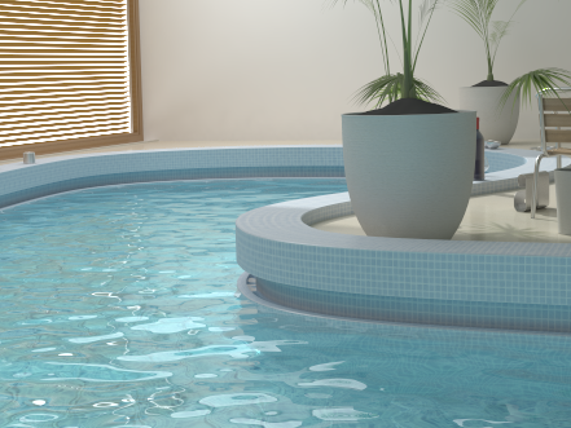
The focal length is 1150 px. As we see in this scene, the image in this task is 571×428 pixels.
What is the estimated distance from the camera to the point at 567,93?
1361 cm

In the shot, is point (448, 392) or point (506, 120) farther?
point (506, 120)

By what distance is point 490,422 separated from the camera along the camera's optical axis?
146 inches

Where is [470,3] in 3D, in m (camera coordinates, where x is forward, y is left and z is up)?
(13.24, -2.08, 2.40)

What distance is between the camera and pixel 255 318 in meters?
5.29

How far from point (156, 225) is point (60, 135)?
582 cm

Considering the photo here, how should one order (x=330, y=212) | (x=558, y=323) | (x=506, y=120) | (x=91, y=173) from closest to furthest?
1. (x=558, y=323)
2. (x=330, y=212)
3. (x=91, y=173)
4. (x=506, y=120)

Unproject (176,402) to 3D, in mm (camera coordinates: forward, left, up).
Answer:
(3945, 374, -649)

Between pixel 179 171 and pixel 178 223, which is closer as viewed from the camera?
pixel 178 223

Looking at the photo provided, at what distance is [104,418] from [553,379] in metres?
1.61

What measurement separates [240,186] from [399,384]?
24.5 ft

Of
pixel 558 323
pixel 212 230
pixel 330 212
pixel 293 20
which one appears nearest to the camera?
pixel 558 323

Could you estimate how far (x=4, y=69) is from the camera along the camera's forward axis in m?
13.0

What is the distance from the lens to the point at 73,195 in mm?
11019

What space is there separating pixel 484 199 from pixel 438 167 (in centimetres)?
218

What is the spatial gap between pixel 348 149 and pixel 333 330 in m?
1.06

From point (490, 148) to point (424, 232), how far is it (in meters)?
5.71

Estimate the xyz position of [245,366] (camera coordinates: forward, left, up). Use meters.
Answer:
(4.43, 0.16, -0.59)

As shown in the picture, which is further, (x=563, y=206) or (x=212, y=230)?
(x=212, y=230)

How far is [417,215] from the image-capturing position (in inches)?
220

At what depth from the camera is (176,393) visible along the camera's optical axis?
13.3 feet

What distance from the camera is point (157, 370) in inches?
172

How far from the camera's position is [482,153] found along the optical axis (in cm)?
807
